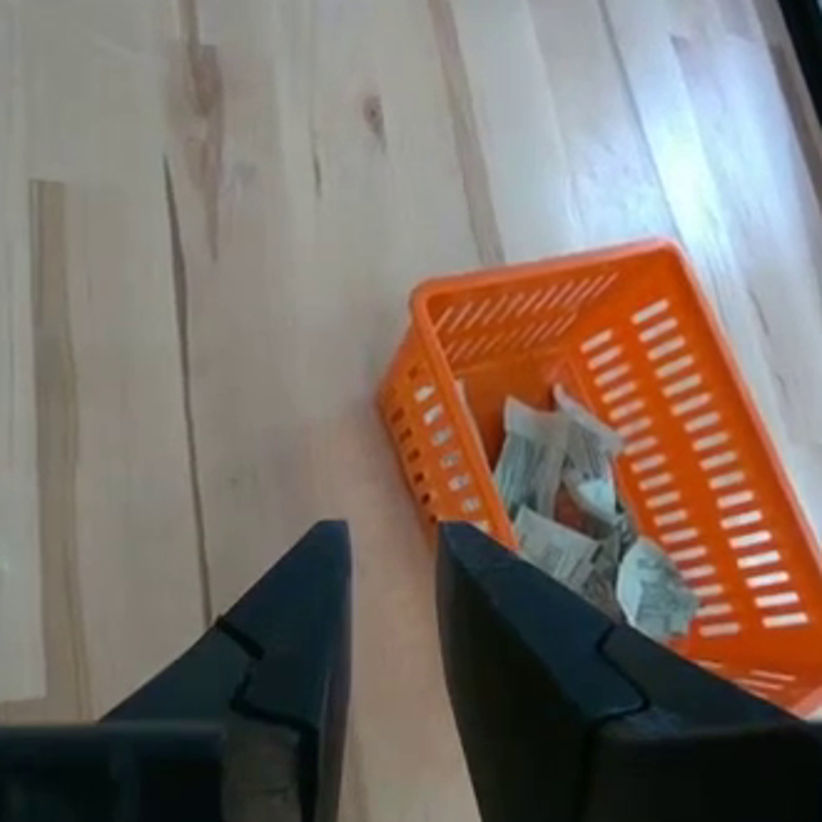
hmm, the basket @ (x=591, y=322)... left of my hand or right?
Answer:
It's right for the basket @ (x=591, y=322).
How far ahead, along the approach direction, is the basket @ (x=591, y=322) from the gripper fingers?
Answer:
19.7 cm ahead.
